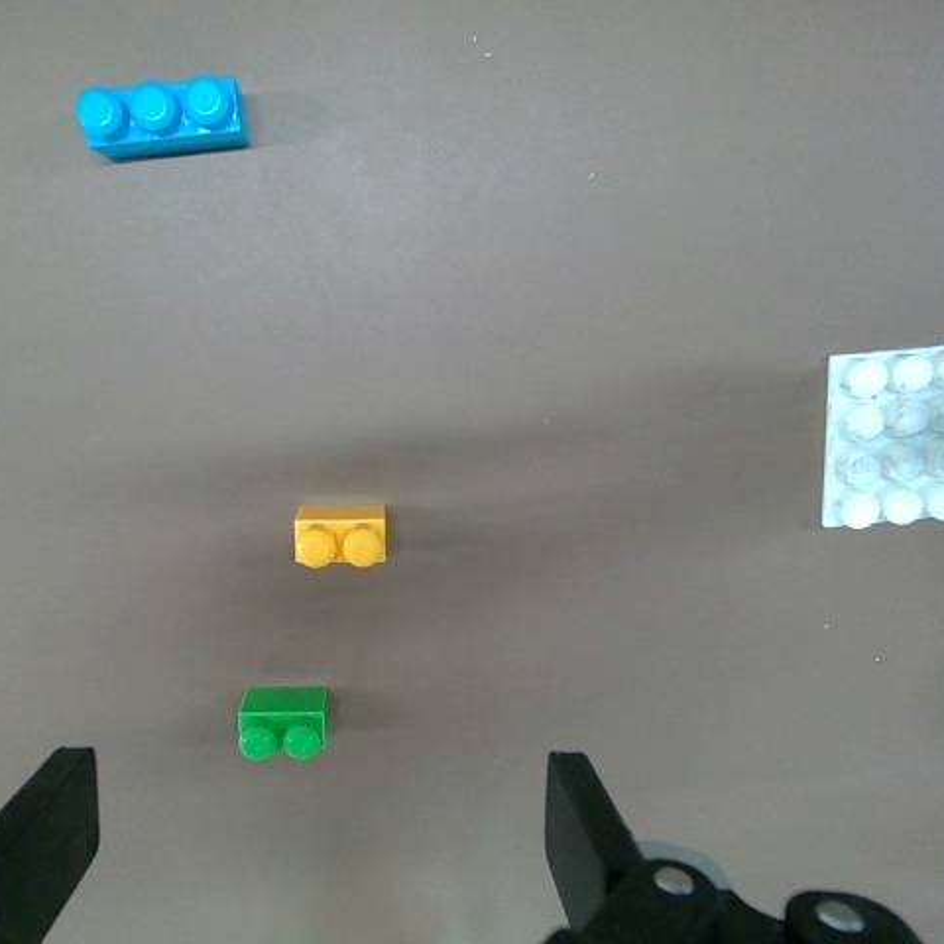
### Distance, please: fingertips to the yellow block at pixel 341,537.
0.353 m

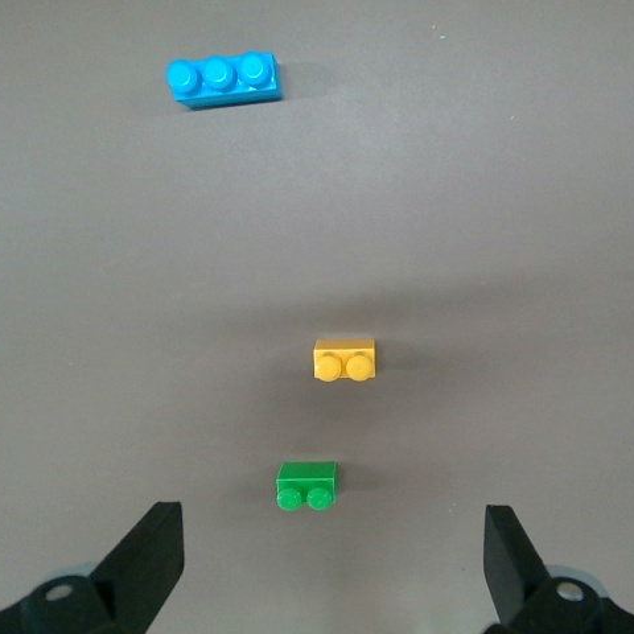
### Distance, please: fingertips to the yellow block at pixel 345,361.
0.354 m

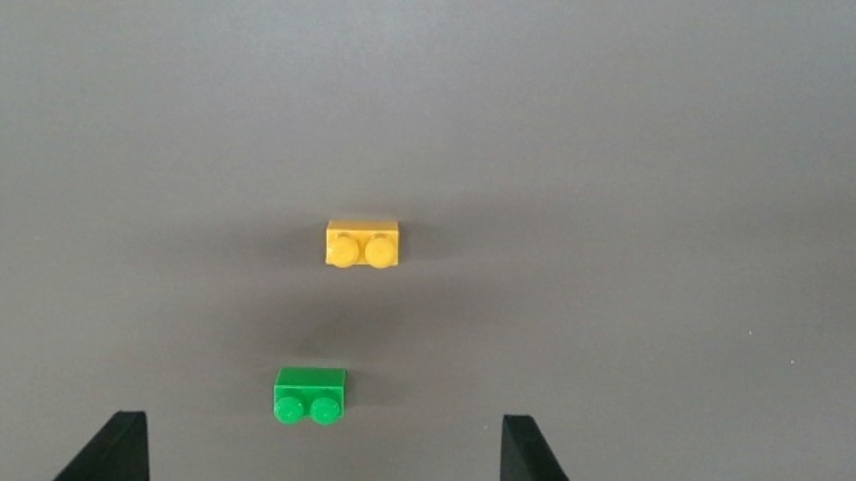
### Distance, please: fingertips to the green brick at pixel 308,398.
0.389 m

